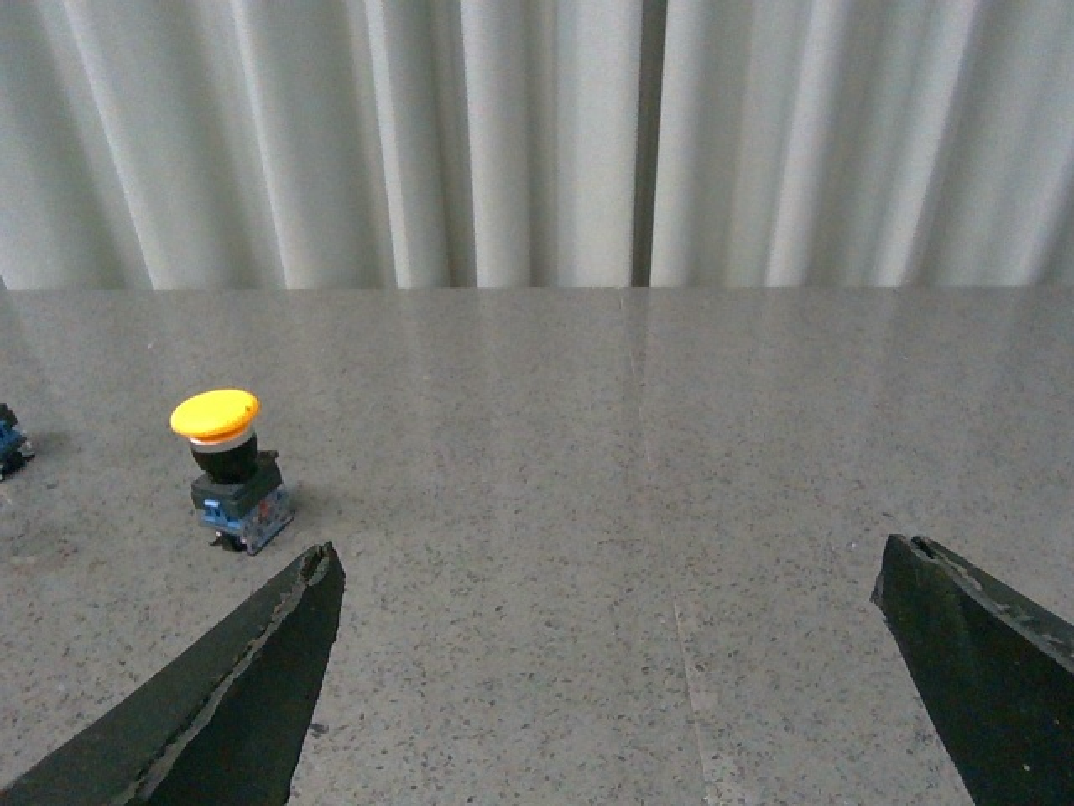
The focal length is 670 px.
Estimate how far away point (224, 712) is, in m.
0.069
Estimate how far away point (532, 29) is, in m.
0.608
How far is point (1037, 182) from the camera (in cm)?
64.5
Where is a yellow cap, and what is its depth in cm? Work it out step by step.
Location: (218, 415)
Edges: (172, 416), (254, 416)
Span in the image = 254 - 172 = 82 px
Physical span: about 3.8 cm
Depth = focal length * physical span / span in the image = 670 * 3.8 / 82 = 31.0 cm
